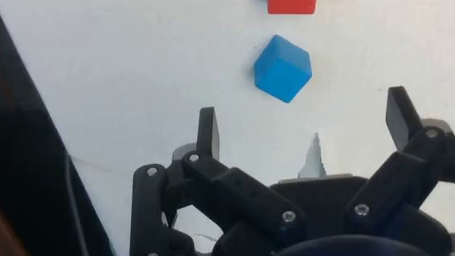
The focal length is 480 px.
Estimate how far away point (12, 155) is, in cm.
153.3
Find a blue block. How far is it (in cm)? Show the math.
Position in the image: (282, 70)
Opposite edges: (269, 93), (297, 46)
Apparent size = √((297 - 269)² + (93 - 46)²) = 55 px
Real size ≈ 6.3 cm
Distance = focal length · real size / apparent size = 480 · 6.3 / 55 = 55.0 cm
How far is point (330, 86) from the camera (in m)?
0.635
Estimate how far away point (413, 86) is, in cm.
63.3
